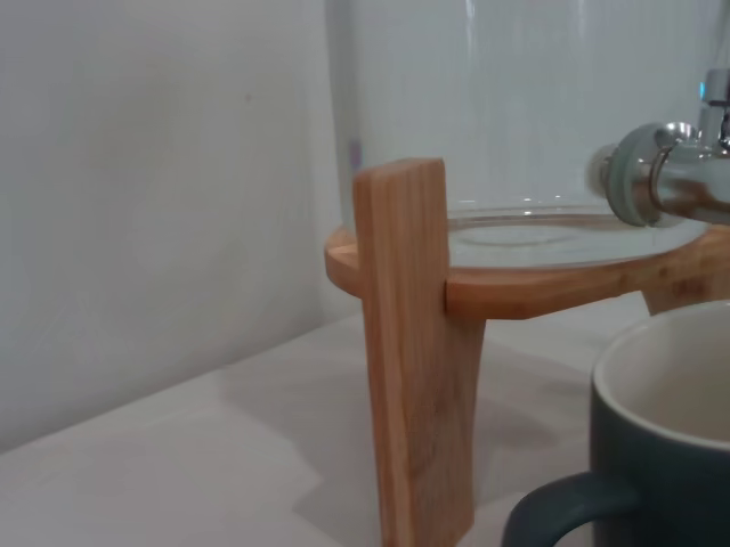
- Compared with the faucet @ 667,170, is point 80,72 farther from the camera? (Y/N)
- Y
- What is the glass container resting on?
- The glass container is resting on a wooden stand.
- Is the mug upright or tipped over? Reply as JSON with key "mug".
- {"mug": "upright"}
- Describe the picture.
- A clear glass dispenser with a shiny metal tap sits on a wooden stand on a white surface, with a dark mug with a pale inside in front of it.
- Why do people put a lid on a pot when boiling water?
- A lid traps heat, so the water boils faster and uses less energy.
